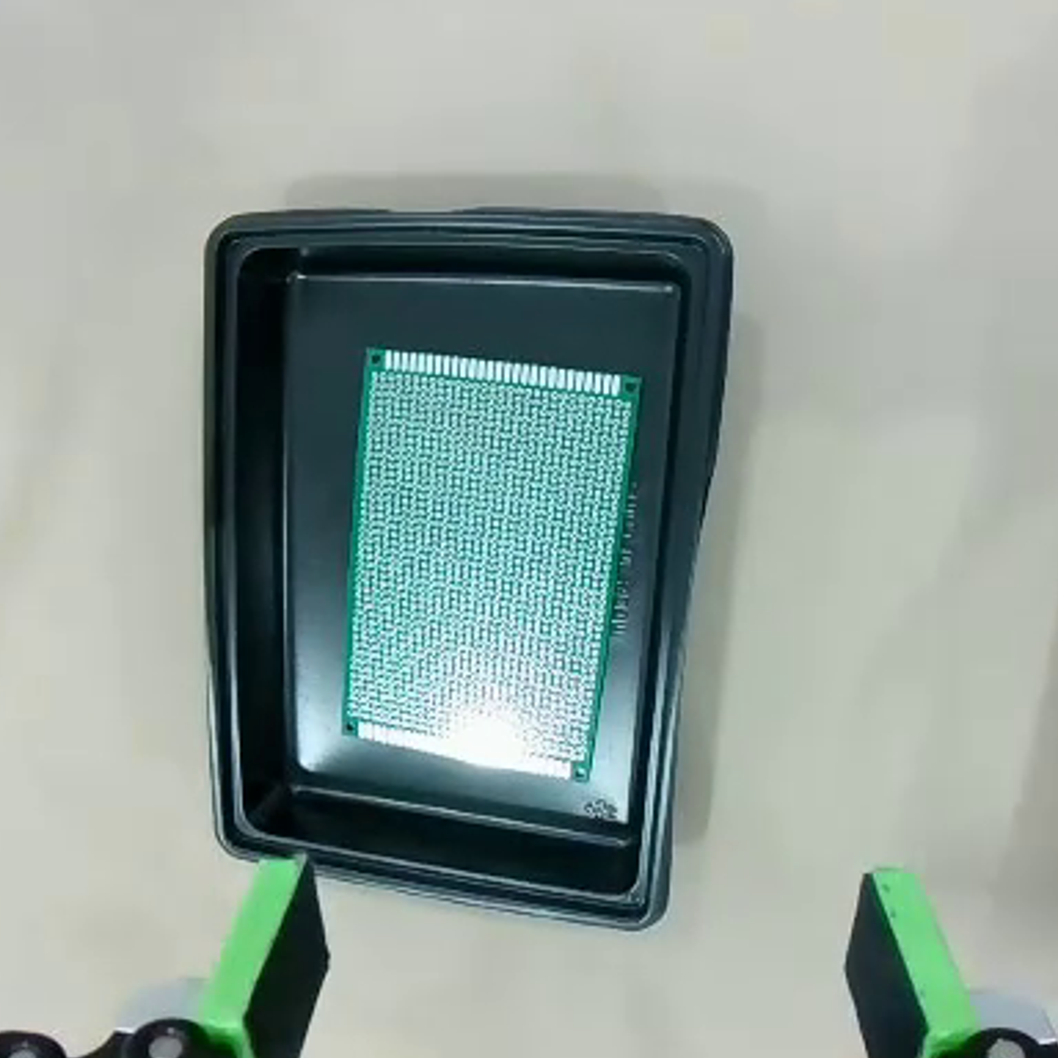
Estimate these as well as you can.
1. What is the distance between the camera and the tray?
27.0 cm
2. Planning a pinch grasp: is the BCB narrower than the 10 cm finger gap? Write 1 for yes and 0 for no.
1
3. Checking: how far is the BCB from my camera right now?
28.4 cm
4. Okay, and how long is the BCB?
12.0 cm
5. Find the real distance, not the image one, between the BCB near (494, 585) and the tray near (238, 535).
7.5 cm
